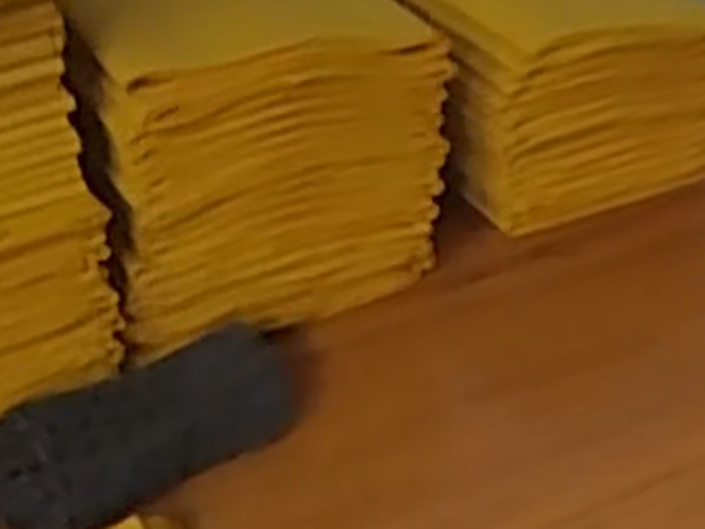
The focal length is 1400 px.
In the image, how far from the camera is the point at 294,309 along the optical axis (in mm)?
581

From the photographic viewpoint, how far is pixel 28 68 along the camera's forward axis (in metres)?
0.488

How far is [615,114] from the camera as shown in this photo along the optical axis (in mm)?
615

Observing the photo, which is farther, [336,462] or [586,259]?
[586,259]

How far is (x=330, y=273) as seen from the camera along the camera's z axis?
581mm

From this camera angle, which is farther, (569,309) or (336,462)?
(569,309)

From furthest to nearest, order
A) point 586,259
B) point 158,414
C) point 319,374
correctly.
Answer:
1. point 586,259
2. point 319,374
3. point 158,414

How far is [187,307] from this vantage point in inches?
21.83

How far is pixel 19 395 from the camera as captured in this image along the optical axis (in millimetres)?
522

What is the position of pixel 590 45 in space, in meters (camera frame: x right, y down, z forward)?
(0.100, -0.093, 0.584)

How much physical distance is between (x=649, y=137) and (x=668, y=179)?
0.028 metres

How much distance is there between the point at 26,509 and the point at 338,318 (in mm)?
156

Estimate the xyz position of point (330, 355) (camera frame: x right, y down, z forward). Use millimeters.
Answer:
(-8, 36, 565)

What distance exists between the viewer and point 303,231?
0.564 m

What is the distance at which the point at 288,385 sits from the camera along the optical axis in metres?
0.539

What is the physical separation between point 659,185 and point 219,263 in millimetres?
223

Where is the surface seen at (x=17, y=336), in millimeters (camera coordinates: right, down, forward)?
(-117, 25, 514)

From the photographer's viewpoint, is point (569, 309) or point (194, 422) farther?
point (569, 309)

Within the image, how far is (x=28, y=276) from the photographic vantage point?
1.665 ft

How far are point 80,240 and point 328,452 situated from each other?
11.6cm

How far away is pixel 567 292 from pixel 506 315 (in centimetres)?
3.3

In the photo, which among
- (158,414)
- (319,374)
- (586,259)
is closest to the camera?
(158,414)

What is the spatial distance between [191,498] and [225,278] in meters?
0.095
